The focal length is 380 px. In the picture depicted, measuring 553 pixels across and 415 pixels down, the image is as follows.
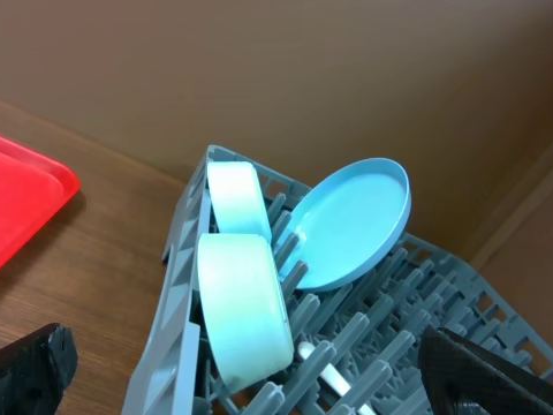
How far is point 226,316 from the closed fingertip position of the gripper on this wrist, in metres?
0.140

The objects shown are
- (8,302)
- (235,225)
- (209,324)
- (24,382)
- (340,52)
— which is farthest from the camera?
(340,52)

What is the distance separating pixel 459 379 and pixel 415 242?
0.585 m

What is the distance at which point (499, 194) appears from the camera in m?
0.695

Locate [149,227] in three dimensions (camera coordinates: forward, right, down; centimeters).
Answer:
(44.7, -15.6, 2.5)

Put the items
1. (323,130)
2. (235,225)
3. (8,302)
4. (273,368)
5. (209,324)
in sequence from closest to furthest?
(209,324), (273,368), (8,302), (235,225), (323,130)

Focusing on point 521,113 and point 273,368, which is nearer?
point 273,368

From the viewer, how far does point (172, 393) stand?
177 millimetres

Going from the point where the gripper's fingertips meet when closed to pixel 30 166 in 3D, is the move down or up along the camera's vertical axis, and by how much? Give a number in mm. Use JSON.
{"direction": "up", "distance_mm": 83}

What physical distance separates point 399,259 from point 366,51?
12.45 inches

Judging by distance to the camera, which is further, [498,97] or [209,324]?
[498,97]

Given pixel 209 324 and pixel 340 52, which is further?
pixel 340 52

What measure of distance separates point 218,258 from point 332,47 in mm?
421

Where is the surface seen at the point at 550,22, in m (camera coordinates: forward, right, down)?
(0.574, 0.399, -0.271)

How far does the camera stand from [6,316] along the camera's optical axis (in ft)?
0.853

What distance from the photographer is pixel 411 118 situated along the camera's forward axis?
613 mm

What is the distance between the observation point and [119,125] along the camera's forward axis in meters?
0.559

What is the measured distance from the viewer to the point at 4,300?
0.271m

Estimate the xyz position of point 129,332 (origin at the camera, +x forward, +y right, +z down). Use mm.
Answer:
(307, -124, 106)

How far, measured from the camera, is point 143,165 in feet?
1.907

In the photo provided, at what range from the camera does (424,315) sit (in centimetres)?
51.5

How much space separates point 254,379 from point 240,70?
0.437m

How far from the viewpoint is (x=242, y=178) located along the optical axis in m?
0.383

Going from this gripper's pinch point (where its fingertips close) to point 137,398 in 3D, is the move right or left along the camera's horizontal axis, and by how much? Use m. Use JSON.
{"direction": "left", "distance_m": 0.077}

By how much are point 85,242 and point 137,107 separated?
262 millimetres

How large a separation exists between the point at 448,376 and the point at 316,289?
292 millimetres

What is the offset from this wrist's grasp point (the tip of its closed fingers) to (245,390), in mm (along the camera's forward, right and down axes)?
(210, -18, 115)
